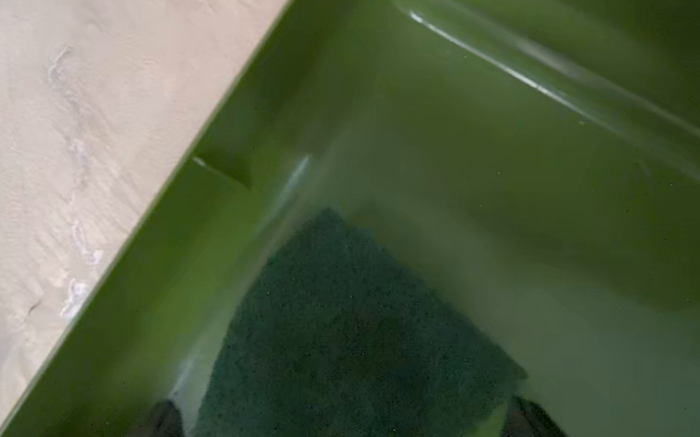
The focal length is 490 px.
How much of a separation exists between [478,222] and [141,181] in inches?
4.73

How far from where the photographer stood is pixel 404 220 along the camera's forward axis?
0.160 m

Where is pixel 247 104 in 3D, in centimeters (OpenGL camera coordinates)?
(-2.9, 3.0, -13.6)

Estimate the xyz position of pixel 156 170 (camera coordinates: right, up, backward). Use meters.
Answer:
(-0.072, 0.017, -0.181)

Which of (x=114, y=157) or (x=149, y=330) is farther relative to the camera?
(x=114, y=157)

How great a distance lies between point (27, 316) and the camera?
180 mm

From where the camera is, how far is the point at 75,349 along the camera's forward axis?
0.430ft

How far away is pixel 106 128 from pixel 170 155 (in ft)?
0.097

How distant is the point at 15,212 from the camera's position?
18.6 centimetres

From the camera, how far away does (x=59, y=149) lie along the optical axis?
0.615 feet

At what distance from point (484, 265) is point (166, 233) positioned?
0.093 metres

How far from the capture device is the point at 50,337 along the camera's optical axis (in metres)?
0.177

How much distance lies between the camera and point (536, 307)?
0.495ft

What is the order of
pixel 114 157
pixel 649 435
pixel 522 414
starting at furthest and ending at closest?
pixel 114 157 > pixel 649 435 > pixel 522 414

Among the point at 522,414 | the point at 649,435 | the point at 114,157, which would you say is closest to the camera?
the point at 522,414

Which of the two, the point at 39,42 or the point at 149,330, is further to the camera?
the point at 39,42

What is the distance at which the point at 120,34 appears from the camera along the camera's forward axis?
0.627 feet

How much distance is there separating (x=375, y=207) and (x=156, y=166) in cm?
8.3

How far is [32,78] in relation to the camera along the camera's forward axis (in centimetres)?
19.4

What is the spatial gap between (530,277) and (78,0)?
200mm

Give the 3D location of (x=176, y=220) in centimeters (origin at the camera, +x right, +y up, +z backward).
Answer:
(-4.8, 0.0, -13.6)
